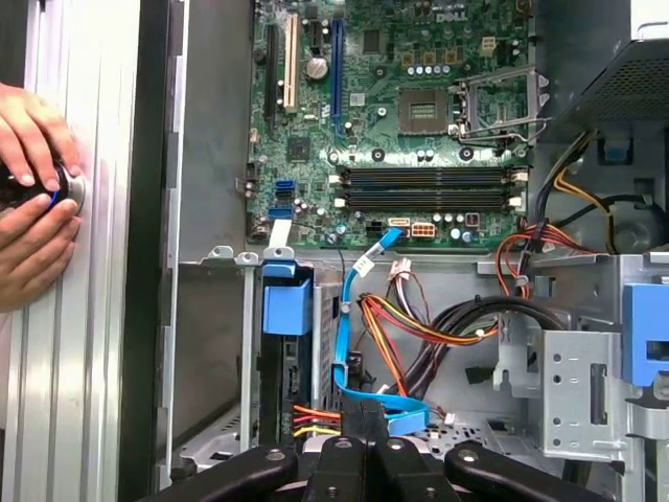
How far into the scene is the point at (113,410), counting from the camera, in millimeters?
416 mm
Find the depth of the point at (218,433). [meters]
0.267 m
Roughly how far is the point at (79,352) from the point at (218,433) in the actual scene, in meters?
0.246 m
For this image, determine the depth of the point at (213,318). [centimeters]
32.7 cm
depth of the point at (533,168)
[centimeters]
34.9 cm
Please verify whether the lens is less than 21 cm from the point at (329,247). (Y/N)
N
